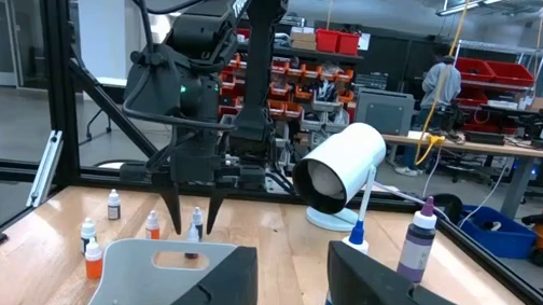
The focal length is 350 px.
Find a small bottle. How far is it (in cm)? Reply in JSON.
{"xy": [416, 248], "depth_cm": 45.6}
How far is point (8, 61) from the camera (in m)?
4.25
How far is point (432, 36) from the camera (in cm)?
365.7
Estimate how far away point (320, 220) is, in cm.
61.2
